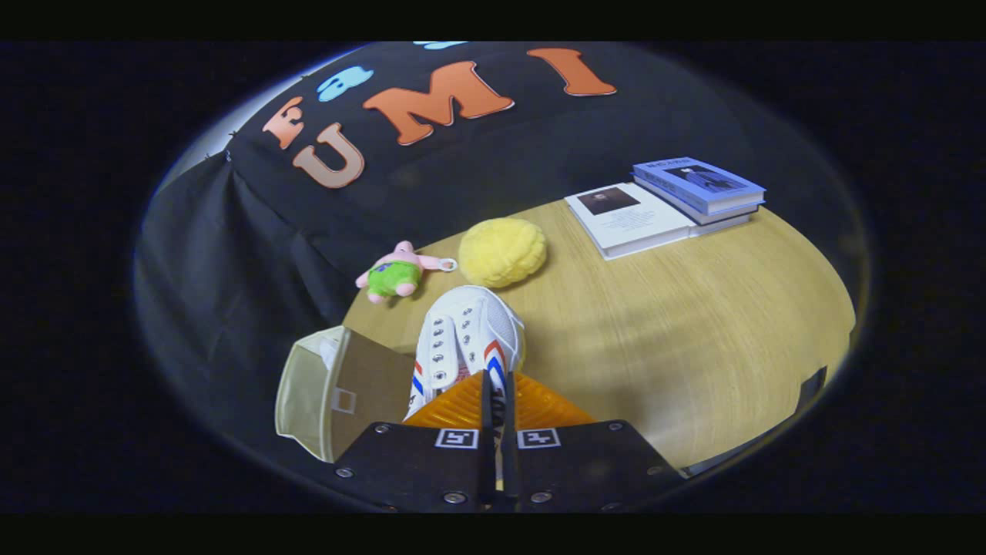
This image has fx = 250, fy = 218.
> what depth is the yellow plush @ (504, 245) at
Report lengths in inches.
approx. 15.3 inches
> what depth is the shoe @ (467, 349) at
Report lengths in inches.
approx. 6.4 inches
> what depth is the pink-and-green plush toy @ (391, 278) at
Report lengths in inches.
approx. 19.9 inches
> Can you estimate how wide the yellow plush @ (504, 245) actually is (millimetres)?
approx. 146 millimetres
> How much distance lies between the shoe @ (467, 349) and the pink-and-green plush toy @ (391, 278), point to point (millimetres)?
approx. 408 millimetres
